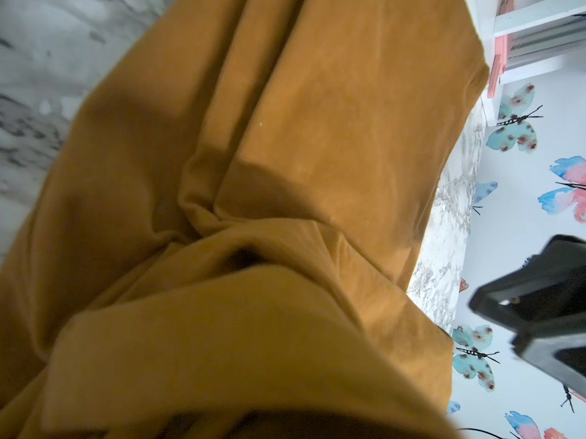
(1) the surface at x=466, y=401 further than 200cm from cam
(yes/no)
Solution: No.
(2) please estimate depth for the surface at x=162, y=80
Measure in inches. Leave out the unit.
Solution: 2.7
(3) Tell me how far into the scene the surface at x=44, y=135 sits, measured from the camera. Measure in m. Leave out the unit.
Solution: 0.063
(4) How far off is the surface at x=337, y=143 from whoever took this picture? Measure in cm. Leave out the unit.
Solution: 11.6
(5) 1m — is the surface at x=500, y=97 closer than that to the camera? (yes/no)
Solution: Yes.
